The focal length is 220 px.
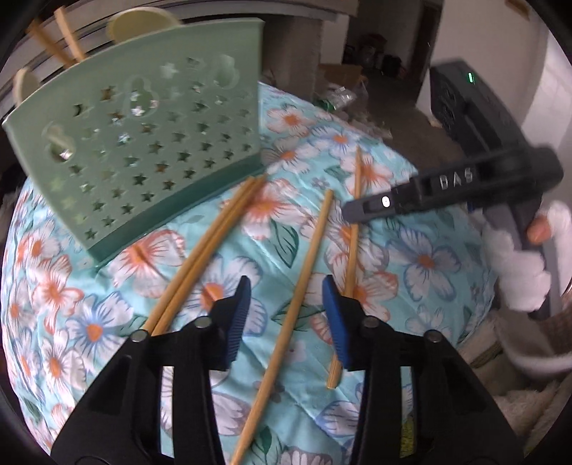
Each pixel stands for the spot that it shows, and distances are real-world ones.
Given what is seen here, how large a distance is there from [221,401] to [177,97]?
0.607 ft

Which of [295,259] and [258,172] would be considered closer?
[295,259]

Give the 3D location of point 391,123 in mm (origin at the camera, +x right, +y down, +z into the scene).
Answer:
(873, -867, 1547)

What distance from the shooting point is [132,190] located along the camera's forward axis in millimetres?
125

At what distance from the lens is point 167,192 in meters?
0.149

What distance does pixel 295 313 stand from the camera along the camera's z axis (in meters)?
0.128

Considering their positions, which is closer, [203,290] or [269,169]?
[203,290]

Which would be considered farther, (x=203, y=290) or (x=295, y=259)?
(x=295, y=259)

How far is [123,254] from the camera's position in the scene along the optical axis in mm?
134

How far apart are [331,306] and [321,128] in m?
0.225

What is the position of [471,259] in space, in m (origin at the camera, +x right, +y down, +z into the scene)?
(0.185, 0.032, 0.161)

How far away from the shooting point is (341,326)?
0.076 m

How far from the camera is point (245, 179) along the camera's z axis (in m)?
0.193

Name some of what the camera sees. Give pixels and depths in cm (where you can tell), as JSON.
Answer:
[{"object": "floral cloth", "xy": [429, 250], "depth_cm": 16.4}, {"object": "green star-punched utensil holder", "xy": [153, 143], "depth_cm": 11.8}, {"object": "green light", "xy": [471, 77]}, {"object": "single chopstick", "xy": [307, 257], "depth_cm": 15.5}]

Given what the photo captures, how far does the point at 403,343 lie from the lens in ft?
0.212

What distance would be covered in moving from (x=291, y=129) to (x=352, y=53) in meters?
4.612

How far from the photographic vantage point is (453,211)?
0.654 ft

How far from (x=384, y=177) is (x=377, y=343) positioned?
0.652ft
